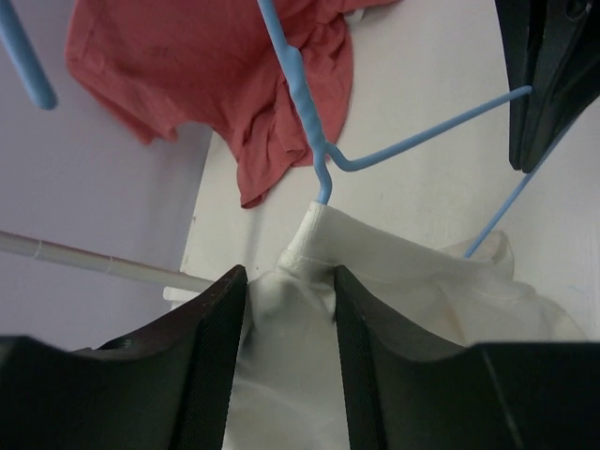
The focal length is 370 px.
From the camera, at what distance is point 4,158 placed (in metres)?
0.54

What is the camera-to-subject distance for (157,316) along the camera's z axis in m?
0.76

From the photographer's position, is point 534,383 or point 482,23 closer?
point 534,383

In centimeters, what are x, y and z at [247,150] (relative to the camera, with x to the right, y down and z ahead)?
(-11.2, -14.8, 69.7)

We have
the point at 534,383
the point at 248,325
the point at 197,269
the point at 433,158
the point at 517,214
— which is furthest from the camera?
the point at 197,269

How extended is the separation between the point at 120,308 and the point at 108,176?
0.25 meters

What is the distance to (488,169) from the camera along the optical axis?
486 millimetres

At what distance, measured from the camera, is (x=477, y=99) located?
0.52 meters

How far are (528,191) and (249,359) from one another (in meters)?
0.45

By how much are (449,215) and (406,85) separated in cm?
23.4

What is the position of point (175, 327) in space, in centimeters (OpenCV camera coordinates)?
(-2.9, 2.2, 8.1)

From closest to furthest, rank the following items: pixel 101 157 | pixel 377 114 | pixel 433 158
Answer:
pixel 433 158, pixel 377 114, pixel 101 157

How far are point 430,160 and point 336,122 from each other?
0.612 ft

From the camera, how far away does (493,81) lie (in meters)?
0.51

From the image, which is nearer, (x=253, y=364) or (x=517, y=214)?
(x=253, y=364)

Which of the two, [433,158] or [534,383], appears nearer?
[534,383]

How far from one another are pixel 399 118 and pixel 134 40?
43.8cm

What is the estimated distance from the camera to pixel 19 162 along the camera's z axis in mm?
559

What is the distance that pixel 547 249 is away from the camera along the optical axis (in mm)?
425

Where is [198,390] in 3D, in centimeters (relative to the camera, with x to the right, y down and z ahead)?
(-2.4, 3.7, 8.2)

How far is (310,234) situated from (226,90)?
695mm

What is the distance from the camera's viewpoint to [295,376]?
14.3cm

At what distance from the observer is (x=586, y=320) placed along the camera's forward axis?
38.9cm
